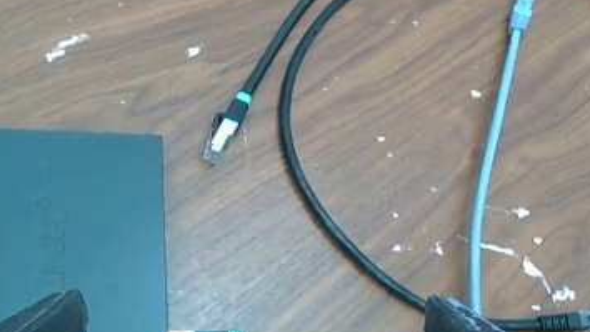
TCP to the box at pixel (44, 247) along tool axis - 4 inches
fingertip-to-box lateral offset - Left: 4 inches
